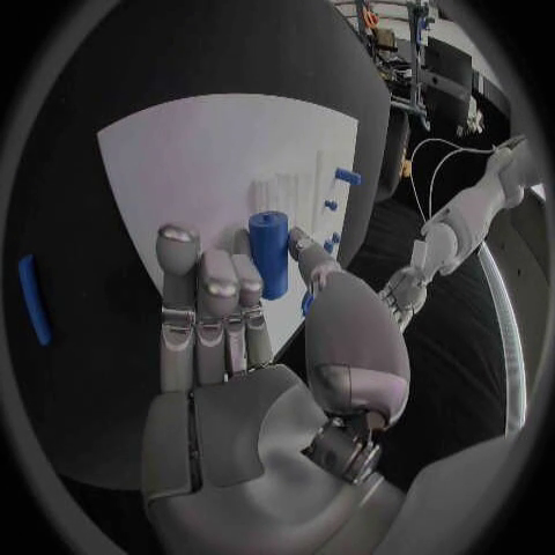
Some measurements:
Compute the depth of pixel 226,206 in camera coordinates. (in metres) Roughly 0.128 m.
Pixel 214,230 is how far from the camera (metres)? Somewhere near 0.130 m.
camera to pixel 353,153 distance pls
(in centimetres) 26.1 cm.
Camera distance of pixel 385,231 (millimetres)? Around 1433 mm.
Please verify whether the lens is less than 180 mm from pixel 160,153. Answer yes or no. Yes.
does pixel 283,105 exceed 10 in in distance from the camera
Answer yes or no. No.
